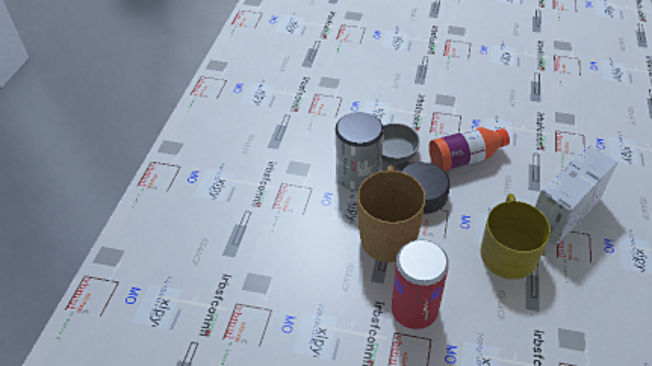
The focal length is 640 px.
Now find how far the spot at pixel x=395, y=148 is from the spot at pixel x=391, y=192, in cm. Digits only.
14.8

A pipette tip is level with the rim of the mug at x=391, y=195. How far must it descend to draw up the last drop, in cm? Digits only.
9.9

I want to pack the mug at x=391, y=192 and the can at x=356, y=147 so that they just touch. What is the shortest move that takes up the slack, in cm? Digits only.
2.7

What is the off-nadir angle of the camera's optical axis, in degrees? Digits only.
40

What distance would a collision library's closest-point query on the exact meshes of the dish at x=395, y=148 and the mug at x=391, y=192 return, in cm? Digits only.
6.4

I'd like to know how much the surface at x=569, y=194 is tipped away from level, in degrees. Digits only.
0

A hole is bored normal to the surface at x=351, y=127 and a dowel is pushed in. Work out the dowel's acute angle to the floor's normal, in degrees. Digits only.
0

